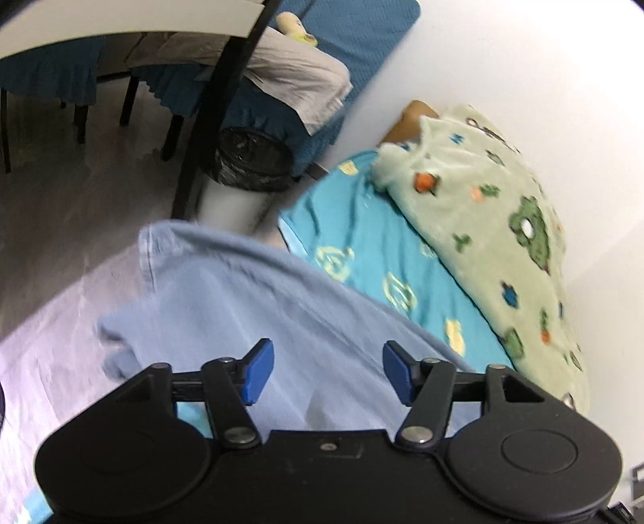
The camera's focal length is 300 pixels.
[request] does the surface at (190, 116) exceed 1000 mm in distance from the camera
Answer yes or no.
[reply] no
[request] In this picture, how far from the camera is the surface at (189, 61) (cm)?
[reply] 57.1 cm from the camera.
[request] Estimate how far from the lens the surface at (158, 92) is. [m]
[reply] Roughly 0.680 m.
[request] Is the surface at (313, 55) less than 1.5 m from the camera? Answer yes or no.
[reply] yes
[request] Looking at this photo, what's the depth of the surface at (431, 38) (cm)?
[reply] The camera is 76.1 cm from the surface at (431, 38).
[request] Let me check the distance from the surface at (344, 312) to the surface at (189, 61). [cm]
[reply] Looks like 76.3 cm.
